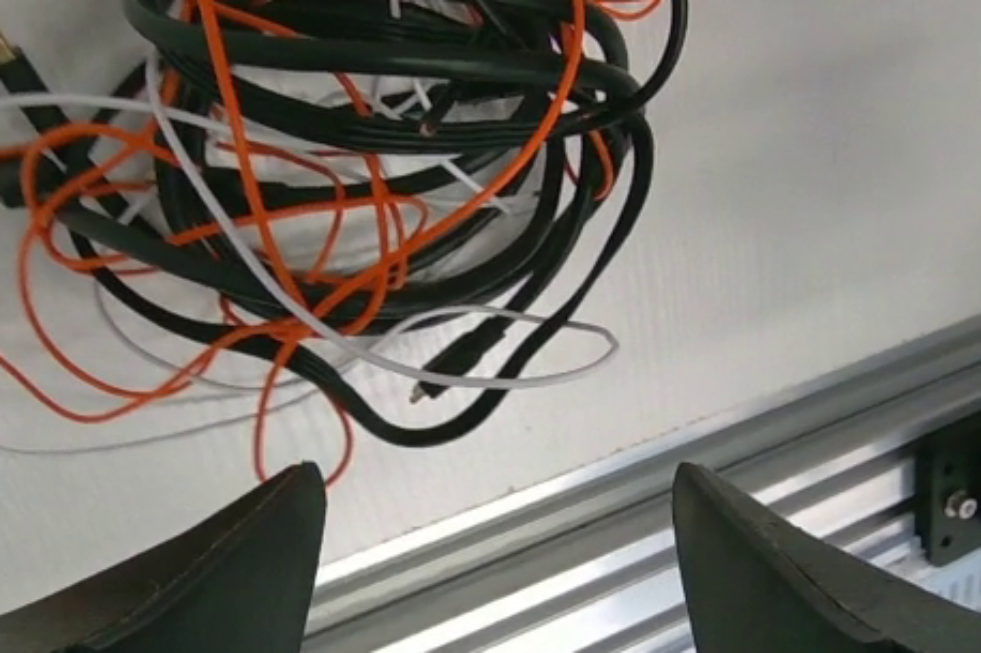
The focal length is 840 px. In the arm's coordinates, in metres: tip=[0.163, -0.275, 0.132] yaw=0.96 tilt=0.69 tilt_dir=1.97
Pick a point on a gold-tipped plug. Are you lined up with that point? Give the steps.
Gold-tipped plug: at (1, 52)
Spot straight below the gripper: (335, 323)
Gap right in the picture ≈ -0.078 m
Gap up in the picture ≈ 0.076 m
Picture right, in the arm's axes = (cos(yaw), sin(yaw)) = (cos(0.96), sin(0.96)) = (0.574, 0.819)
Picture up, in the arm's axes = (-sin(yaw), cos(yaw)) = (-0.819, 0.574)
Move = gap right × picture right + gap up × picture up = -0.078 × (0.574, 0.819) + 0.076 × (-0.819, 0.574) = (-0.107, -0.020) m
Target = tip + move = (0.163, -0.275) + (-0.107, -0.020) = (0.056, -0.295) m
Distance to move = √((-0.107)² + (-0.020)²) = 0.109 m
Lined up (within 0.02 m)? 0.109 ≥ 0.02, so no
